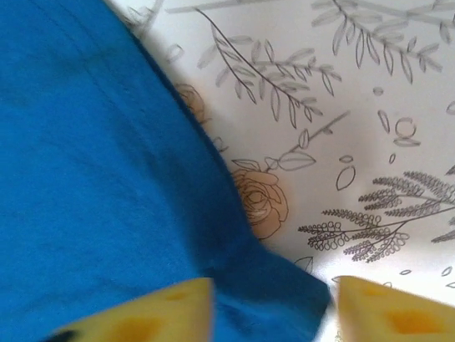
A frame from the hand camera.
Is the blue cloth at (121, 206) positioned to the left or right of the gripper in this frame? left
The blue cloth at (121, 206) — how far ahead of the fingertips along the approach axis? 1.2 in
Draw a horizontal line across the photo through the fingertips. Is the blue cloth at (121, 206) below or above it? above
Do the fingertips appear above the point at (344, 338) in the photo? yes
